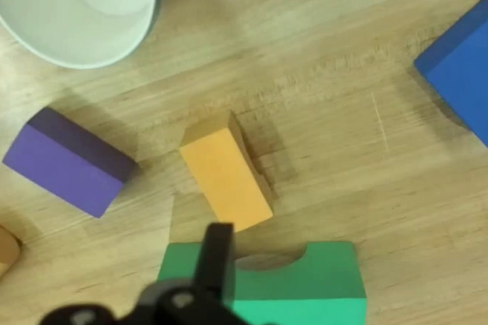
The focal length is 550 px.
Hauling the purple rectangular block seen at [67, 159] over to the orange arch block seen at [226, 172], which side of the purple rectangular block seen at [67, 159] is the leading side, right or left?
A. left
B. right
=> B
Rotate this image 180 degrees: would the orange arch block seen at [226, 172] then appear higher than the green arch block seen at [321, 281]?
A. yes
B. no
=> B
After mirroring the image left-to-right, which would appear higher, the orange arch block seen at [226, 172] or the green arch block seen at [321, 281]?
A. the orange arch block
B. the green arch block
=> A
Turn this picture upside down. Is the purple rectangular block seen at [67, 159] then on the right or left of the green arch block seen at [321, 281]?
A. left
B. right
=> B
